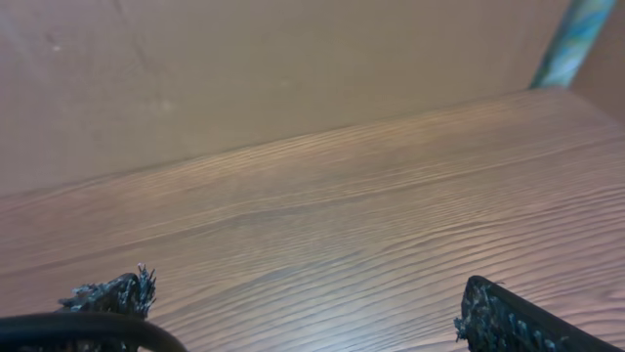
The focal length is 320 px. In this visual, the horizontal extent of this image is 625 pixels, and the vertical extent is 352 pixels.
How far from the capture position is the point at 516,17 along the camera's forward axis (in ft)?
1.704

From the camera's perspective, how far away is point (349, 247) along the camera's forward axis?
16.18 inches

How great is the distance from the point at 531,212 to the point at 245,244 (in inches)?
15.14

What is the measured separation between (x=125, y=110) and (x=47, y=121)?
0.113m

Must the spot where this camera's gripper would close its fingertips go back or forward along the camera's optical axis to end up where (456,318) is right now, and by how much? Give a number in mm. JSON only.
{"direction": "forward", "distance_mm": 239}

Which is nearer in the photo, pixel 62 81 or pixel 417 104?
pixel 62 81

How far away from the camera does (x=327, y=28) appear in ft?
1.540

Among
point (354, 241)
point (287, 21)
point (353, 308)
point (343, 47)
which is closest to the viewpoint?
point (353, 308)

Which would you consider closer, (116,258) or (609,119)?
(116,258)

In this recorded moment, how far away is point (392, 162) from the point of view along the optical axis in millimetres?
507

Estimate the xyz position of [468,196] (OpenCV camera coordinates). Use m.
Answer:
(0.223, 0.030, 0.445)

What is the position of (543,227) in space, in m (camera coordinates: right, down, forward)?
(0.297, 0.067, 0.400)

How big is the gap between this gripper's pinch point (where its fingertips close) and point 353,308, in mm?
291

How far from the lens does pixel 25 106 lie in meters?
0.452

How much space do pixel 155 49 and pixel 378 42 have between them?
330mm

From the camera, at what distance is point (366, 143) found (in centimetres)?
54.6

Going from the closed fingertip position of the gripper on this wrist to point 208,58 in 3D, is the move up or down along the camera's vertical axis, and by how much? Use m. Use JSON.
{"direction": "up", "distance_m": 0.205}

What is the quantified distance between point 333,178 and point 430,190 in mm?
144

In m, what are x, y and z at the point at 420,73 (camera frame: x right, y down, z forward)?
(0.193, -0.176, 0.552)

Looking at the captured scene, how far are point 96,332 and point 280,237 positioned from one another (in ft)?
1.203

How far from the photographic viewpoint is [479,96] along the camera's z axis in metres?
0.605

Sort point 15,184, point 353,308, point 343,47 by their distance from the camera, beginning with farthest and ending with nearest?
point 15,184 → point 343,47 → point 353,308

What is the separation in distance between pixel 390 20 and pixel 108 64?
1.351ft

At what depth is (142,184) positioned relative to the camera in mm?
538

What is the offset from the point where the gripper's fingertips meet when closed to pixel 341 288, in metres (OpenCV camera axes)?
(0.037, 0.100, 0.280)

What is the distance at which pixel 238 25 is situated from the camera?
440 millimetres

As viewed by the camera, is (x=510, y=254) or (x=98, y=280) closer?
(x=510, y=254)
